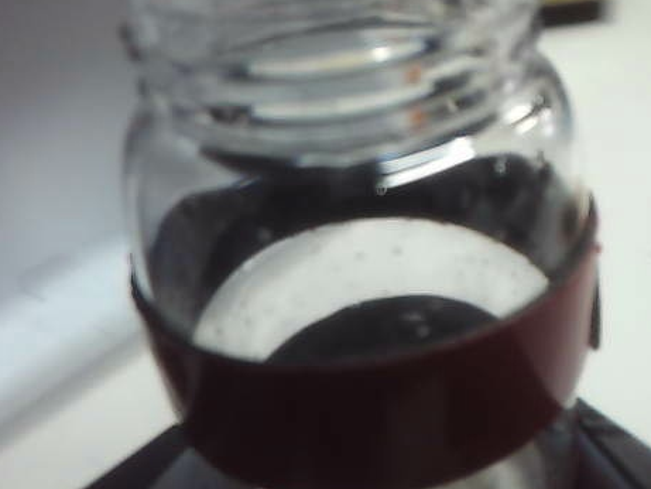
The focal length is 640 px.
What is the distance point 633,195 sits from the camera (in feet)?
0.815

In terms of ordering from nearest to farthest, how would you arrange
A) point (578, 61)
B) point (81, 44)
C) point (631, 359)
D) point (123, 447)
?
point (631, 359)
point (123, 447)
point (81, 44)
point (578, 61)

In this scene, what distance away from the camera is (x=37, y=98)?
0.881ft

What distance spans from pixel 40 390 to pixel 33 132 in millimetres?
103

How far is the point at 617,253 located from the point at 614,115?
102mm

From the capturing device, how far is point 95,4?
0.877ft

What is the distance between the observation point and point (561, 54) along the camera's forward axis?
36.4cm

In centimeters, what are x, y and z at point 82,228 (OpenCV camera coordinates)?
(-10.7, -0.7, 29.8)

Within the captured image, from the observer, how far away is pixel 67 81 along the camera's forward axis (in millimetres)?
273

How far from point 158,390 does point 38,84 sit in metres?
0.130

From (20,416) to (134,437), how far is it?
5.1cm

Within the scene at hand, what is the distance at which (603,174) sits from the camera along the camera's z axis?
0.265 meters

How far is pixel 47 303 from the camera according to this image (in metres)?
0.295

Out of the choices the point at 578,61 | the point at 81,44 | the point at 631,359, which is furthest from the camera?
the point at 578,61

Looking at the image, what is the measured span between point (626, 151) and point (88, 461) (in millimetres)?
249

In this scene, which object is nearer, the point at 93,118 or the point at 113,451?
the point at 113,451

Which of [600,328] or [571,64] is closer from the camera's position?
[600,328]

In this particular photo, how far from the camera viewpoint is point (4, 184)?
0.273 m

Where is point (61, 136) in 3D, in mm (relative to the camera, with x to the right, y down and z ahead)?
(-109, -45, 280)

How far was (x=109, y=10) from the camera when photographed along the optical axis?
0.892 feet

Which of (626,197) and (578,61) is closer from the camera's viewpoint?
(626,197)

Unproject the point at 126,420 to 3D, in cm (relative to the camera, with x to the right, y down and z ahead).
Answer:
(-7.4, 6.6, 24.9)
